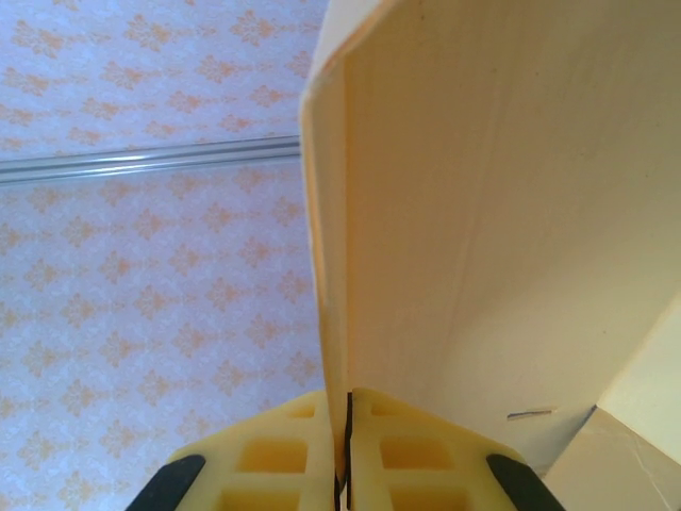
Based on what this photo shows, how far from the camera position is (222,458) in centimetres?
6.2

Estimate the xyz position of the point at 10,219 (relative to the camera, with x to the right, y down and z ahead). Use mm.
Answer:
(-594, -57, 730)

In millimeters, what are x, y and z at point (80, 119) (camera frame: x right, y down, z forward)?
(-409, -205, 637)

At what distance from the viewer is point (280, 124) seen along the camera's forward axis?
728 millimetres

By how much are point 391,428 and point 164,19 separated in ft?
1.791

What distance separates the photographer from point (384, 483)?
0.185ft

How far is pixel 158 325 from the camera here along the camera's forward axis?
709mm

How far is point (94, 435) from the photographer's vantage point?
66.4 centimetres

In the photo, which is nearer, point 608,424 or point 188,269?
point 608,424

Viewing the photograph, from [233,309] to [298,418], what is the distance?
67.7 cm

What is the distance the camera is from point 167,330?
0.708 meters

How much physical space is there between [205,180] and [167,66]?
25.0cm

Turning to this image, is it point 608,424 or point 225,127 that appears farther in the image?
point 225,127

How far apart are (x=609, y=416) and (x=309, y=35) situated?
20.77 inches

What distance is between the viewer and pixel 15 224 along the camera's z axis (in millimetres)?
729

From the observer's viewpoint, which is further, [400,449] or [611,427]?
[611,427]

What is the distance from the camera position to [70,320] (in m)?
0.701
